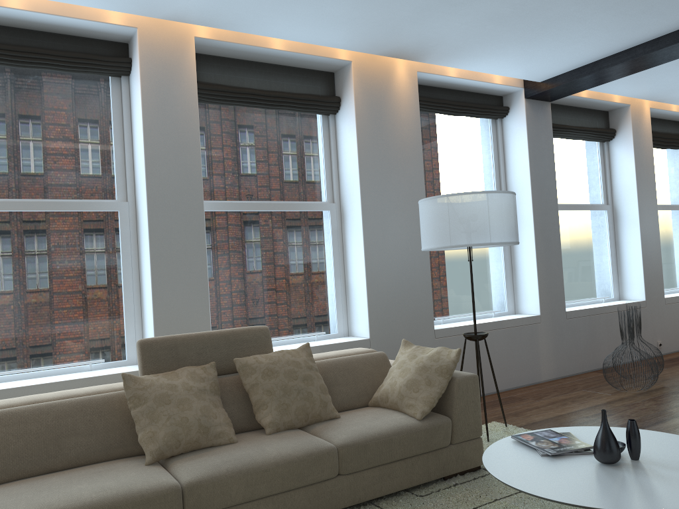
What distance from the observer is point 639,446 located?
7.78ft

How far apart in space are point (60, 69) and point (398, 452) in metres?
3.35

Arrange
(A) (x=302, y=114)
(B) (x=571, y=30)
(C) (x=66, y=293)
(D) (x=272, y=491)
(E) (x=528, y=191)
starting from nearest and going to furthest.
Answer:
(D) (x=272, y=491) → (C) (x=66, y=293) → (B) (x=571, y=30) → (A) (x=302, y=114) → (E) (x=528, y=191)

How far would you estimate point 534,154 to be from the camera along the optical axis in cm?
605

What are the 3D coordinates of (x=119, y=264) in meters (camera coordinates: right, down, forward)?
(-1.57, 0.07, 4.19)

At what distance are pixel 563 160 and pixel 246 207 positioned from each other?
4048 mm

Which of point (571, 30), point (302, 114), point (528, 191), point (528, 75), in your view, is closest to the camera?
point (571, 30)

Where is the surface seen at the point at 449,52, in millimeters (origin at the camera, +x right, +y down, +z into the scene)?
(905, -1671, 4852)

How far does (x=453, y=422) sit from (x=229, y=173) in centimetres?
260

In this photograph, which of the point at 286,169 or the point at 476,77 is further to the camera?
the point at 476,77

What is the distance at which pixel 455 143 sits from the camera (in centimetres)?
599

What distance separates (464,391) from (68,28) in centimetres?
349

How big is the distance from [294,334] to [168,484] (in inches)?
93.6

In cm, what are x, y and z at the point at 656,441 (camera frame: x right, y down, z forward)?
(140, 83, 260)

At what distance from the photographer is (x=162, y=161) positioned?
4.06 m

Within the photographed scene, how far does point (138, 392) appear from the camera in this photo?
299 centimetres

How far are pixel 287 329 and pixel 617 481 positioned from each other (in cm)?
306

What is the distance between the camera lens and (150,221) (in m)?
4.00

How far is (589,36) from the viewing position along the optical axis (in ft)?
15.5

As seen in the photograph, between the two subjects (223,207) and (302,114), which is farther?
(302,114)

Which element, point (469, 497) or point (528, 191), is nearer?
point (469, 497)

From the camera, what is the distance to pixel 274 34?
4280mm

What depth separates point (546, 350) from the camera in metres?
5.97
